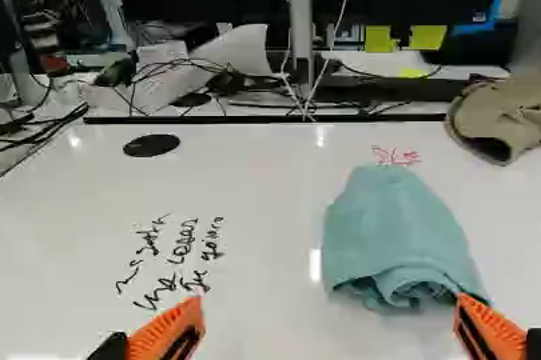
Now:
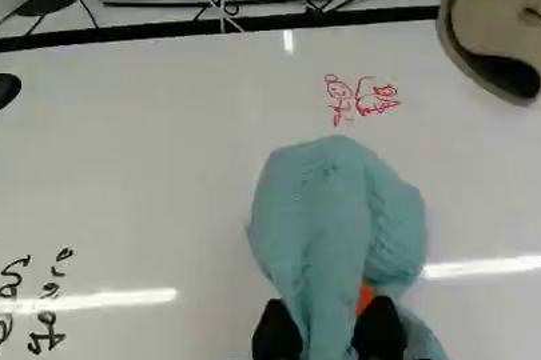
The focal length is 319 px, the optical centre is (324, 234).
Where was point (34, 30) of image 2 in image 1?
[185, 113]
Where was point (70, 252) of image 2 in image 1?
[221, 218]
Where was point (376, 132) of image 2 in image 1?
hidden
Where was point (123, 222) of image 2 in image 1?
[252, 207]
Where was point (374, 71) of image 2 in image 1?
[403, 145]
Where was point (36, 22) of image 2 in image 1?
[186, 110]
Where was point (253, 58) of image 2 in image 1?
[324, 135]
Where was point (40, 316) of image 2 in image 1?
[207, 244]
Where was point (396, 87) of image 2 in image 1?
[418, 153]
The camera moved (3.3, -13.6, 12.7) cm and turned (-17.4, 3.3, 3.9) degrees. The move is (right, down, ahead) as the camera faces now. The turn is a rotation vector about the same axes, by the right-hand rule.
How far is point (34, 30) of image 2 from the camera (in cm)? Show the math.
Match in image 1: (185, 113)
Lens distortion: too large to triangulate
Estimated depth ~ 39.2 cm
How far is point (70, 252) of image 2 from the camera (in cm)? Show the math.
Match in image 1: (221, 218)
Lens distortion: small
Corrected for the turn = (221, 218) rotated by (17.4, -3.3, -3.9) degrees = (189, 123)
Parallax in y = 123 - 252 = -129 px
Pixels from centre = 123 - 234 = -111 px
Depth = (focal length * move down - pixels from centre * move ahead) / parallax = (319 * (-13.6) - (-111) * 12.7) / (-129) = (-4338.4 - (-1409.7)) / (-129) = -2928.7 / (-129) = 22.7 cm
